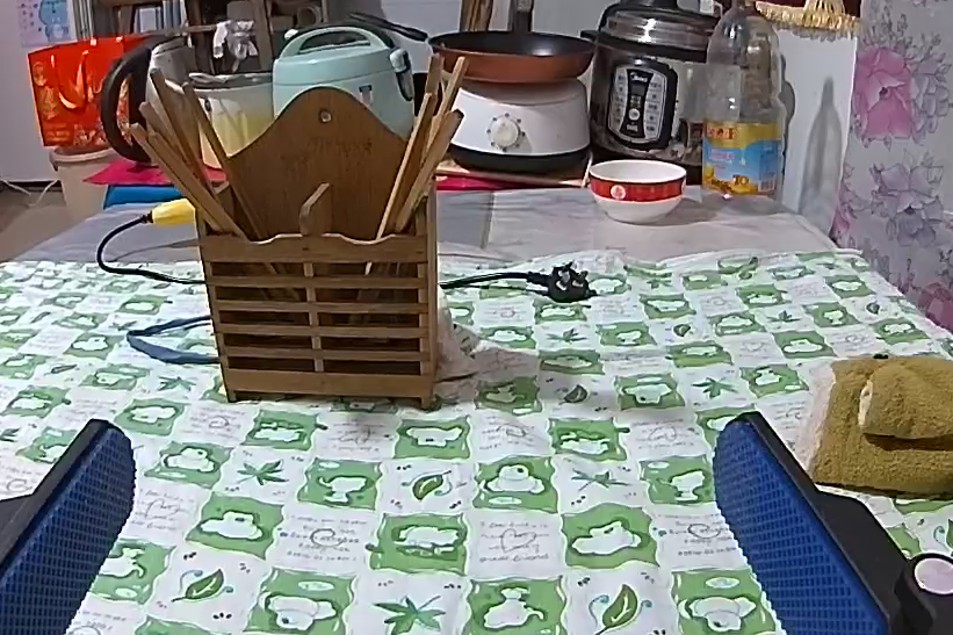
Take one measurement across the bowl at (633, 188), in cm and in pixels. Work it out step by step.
Actual size ≈ 10.8 cm
Edges: (591, 192), (681, 192)
Apparent size = 681 - 591 = 90 px
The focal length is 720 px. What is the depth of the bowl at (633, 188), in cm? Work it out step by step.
Depth = focal length · actual size / apparent size = 720 · 10.8 / 90 = 86.4 cm
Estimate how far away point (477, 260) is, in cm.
73.5
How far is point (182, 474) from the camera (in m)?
0.374
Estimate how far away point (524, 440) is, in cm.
39.7
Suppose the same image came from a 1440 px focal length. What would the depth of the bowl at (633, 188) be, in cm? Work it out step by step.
Depth = focal length · actual size / apparent size = 1440 · 10.8 / 90 = 172.8 cm
